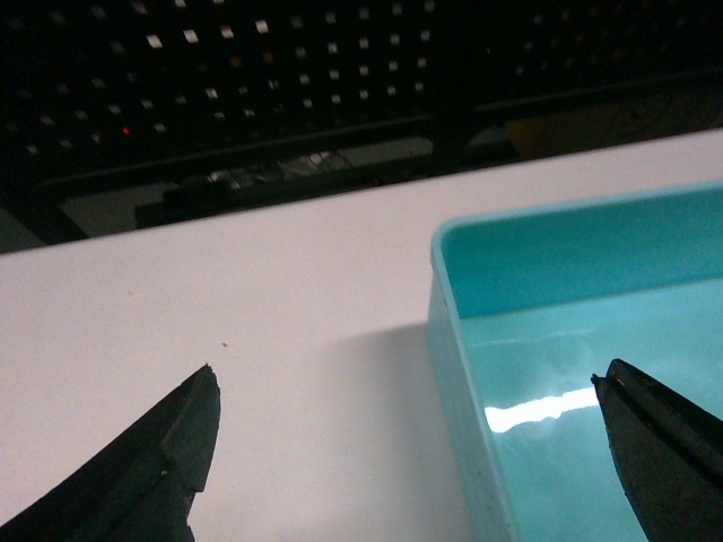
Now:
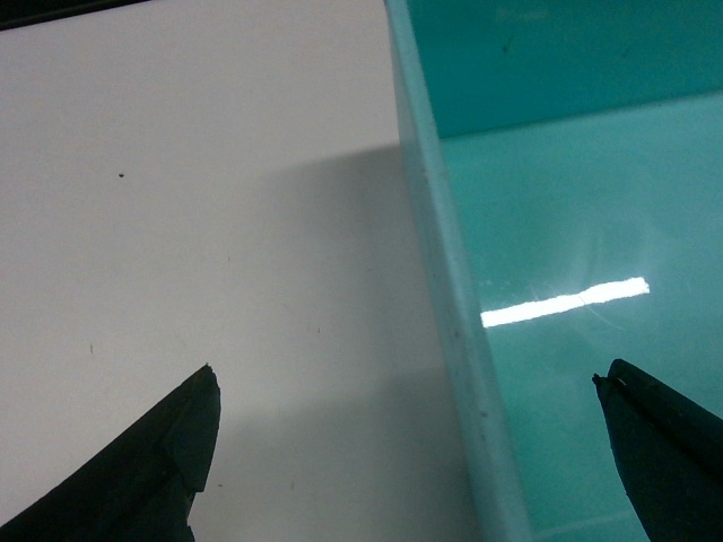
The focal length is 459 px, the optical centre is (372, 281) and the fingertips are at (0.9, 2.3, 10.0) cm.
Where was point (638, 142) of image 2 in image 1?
[583, 325]
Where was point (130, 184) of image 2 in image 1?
[229, 351]
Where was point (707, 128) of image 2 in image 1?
[626, 313]
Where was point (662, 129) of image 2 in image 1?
[597, 315]
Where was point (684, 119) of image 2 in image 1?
[610, 308]
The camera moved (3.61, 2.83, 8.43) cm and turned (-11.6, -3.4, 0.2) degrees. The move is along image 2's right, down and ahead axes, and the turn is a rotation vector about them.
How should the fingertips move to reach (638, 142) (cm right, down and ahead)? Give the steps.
In image 1: (583, 325)
Lens distortion: small
With the camera's turn undone = (583, 325) rotated by (11.6, 3.4, -0.2) degrees = (617, 231)
Shift in y = 231 - 142 = 89 px
Pixels from centre = 231 - 281 = -50 px
Depth = (focal length * move down - pixels from centre * move ahead) / shift = (459 * 2.83 - (-50) * 8.43) / 89 = (1298.97 - (-421.5)) / 89 = 1720.47 / 89 = 19.3 cm
Right of the camera = (x - centre x) * depth / focal length = (638 - 372) * 19.3 / 459 = 11.2 cm
Down from the camera = (y - centre y) * depth / focal length = (142 - 281) * 19.3 / 459 = -5.8 cm
Offset = (right, down, depth) - fingertips = (11.2, -5.8, 19.3) - (0.9, 2.3, 10.0) = (10.3, -8.1, 9.3) cm
Between the fingers? no
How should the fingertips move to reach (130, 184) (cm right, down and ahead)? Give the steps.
In image 1: (229, 351)
Lens distortion: small
With the camera's turn undone = (229, 351) rotated by (11.6, 3.4, -0.2) degrees = (260, 258)
Shift in x = 260 - 130 = 130 px
Pixels from centre = 260 - 372 = -112 px
Depth = (focal length * move right - pixels from centre * move ahead) / shift = (459 * 3.61 - (-112) * 8.43) / 130 = (1656.99 - (-944.16)) / 130 = 2601.15 / 130 = 20.0 cm
Right of the camera = (x - centre x) * depth / focal length = (130 - 372) * 20.0 / 459 = -10.5 cm
Down from the camera = (y - centre y) * depth / focal length = (184 - 281) * 20.0 / 459 = -4.2 cm
Offset = (right, down, depth) - fingertips = (-10.5, -4.2, 20.0) - (0.9, 2.3, 10.0) = (-11.4, -6.5, 10.0) cm
Between the fingers? no
